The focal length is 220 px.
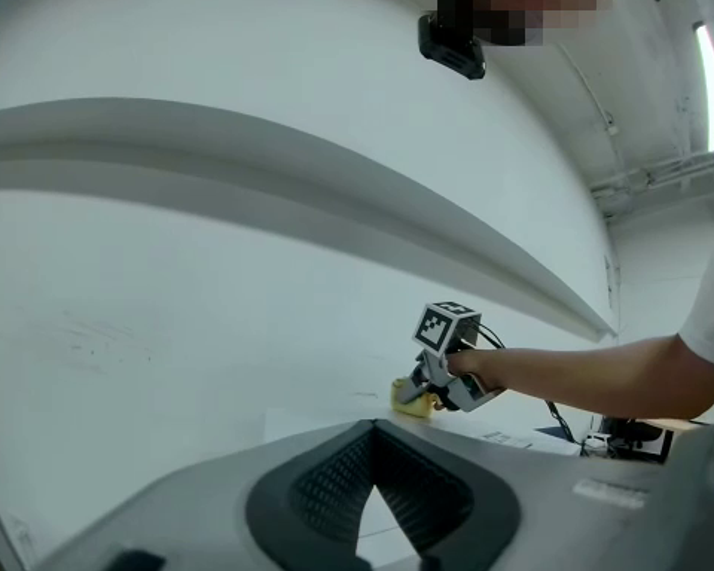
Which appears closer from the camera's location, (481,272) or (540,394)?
(540,394)

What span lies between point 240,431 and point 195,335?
0.750 ft

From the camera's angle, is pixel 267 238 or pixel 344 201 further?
pixel 344 201

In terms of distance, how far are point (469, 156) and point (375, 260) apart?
447 mm

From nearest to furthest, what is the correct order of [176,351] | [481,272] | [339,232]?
1. [176,351]
2. [339,232]
3. [481,272]

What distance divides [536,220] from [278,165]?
3.110 feet

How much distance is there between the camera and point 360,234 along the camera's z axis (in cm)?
61.4

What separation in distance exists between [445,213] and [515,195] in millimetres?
377

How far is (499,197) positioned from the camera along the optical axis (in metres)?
0.656

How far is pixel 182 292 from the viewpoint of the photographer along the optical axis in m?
0.410

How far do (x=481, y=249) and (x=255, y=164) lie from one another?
29.86 inches

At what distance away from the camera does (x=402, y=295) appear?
0.632 m

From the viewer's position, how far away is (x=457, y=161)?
58.7 centimetres

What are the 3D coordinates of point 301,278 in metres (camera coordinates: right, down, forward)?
(-0.131, -0.017, 0.523)

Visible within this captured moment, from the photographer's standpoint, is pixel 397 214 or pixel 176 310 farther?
pixel 397 214

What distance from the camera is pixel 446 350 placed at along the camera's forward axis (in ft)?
1.016

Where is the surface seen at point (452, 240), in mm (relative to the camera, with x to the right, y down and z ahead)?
(329, -162, 743)

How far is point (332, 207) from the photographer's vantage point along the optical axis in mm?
595

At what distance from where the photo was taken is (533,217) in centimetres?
75.7

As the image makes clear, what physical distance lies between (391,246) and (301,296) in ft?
0.994

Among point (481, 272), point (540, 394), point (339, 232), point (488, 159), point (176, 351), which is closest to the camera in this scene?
point (540, 394)

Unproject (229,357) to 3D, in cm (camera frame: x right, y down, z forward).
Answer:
(-27.0, 14.7, 42.2)

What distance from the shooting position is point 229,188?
49.3 centimetres
